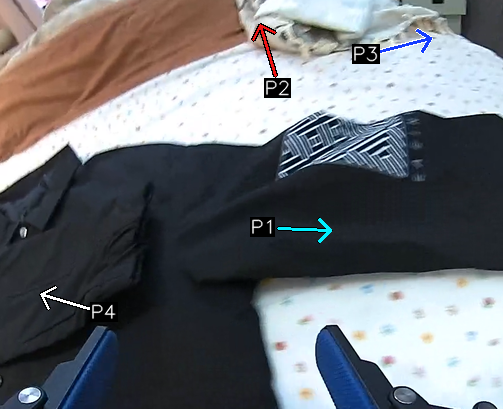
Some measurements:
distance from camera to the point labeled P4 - 24 cm
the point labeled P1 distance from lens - 21 cm
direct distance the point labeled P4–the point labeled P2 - 46 cm
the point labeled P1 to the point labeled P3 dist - 44 cm
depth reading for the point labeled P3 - 41 cm
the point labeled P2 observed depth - 44 cm
